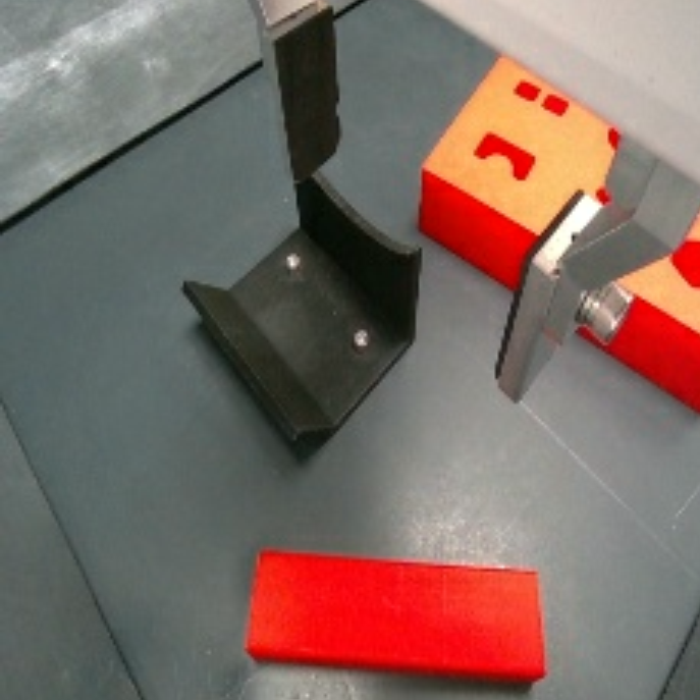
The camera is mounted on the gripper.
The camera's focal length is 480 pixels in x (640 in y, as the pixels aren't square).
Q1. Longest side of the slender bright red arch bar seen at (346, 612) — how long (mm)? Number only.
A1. 148

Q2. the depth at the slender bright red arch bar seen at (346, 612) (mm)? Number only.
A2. 244

